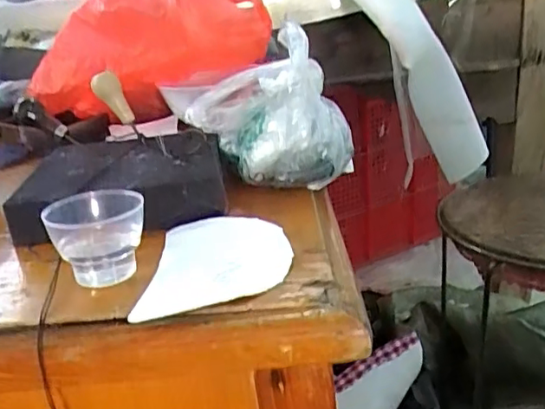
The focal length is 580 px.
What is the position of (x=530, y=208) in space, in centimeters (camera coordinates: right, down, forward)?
(30.8, 0.5, 69.4)

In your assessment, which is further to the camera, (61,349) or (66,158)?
(66,158)

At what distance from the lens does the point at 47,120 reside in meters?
0.489

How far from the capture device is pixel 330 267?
336 mm

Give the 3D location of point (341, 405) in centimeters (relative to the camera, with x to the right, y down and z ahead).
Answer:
(9.3, 27.0, 78.3)

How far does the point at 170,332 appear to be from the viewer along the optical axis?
0.297m

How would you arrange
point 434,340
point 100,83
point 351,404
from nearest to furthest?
point 100,83 < point 351,404 < point 434,340

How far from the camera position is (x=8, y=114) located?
0.662m

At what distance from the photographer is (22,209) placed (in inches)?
15.21

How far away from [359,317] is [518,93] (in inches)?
30.36

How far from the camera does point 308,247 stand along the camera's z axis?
0.359 metres

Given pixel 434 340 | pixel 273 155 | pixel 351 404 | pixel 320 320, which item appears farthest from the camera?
pixel 434 340

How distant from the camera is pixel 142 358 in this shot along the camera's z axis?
0.975 feet

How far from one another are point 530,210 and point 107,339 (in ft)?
1.835

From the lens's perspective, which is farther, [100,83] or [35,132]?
[35,132]

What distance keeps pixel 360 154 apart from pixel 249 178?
33.68 inches

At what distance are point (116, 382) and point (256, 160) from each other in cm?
19.0

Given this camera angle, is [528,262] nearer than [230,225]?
No

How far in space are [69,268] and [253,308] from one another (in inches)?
4.50

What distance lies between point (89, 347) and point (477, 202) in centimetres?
56.3

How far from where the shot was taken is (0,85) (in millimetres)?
751

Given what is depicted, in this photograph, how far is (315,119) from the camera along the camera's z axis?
0.417 m

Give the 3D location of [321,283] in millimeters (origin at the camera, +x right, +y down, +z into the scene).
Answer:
(27, 44, 319)
